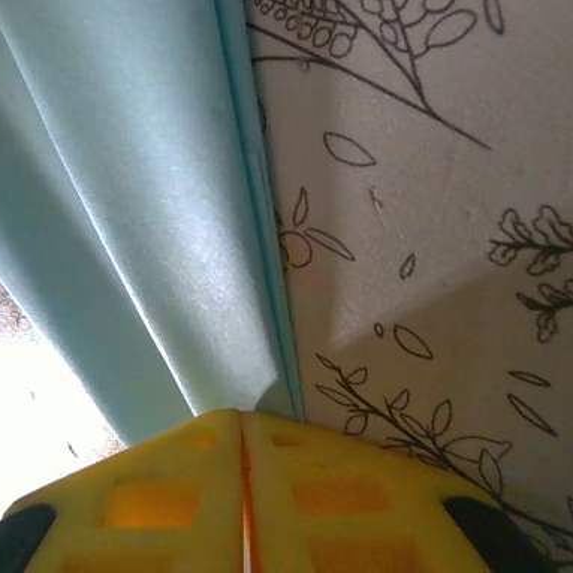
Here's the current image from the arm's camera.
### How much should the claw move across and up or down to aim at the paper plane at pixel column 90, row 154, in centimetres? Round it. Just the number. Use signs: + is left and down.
(+2, -4)

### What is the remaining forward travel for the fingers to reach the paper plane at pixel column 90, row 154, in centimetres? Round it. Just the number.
1

